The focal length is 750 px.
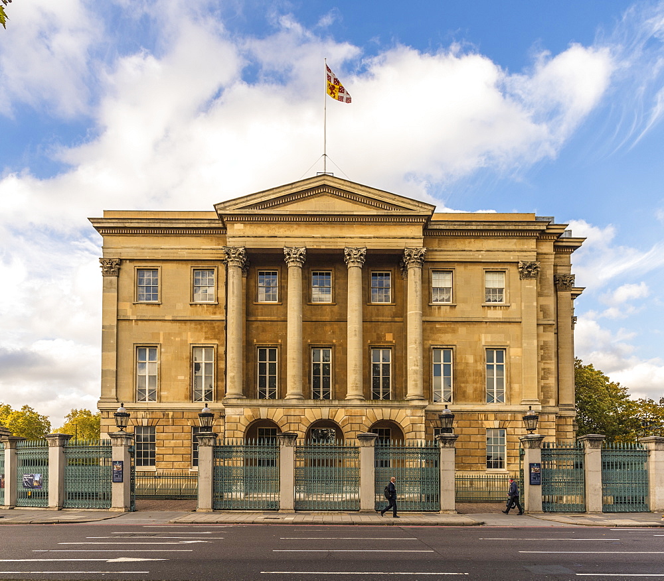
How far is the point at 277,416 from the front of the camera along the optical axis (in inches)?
1665

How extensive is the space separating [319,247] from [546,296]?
15.0 metres

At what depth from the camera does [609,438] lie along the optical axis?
236 feet

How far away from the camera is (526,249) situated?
4647 cm

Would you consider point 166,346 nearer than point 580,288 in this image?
Yes

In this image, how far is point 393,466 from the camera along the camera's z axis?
106ft

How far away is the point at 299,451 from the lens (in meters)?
32.8

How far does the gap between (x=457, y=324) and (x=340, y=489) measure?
1683 cm

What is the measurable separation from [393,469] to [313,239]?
16.7 metres

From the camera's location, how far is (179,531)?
980 inches

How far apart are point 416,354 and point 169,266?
1618cm

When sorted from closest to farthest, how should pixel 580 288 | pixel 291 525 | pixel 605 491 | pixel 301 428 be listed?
pixel 291 525, pixel 605 491, pixel 301 428, pixel 580 288

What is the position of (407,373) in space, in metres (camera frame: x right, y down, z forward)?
(4.48, 4.95, 44.69)

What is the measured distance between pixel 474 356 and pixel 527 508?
13773 mm

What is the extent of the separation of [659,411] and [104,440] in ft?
193

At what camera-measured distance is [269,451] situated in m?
32.5

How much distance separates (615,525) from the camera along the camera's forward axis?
28500 mm

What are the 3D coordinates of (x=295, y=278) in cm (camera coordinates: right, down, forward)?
(-215, -68, 4391)

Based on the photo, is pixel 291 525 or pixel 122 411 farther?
pixel 122 411

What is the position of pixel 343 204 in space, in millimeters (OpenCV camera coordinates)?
(689, -5100, 44625)

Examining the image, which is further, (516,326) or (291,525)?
(516,326)

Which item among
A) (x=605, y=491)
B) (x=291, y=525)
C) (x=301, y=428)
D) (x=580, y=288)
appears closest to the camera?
(x=291, y=525)

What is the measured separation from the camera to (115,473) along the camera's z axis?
32.3 meters
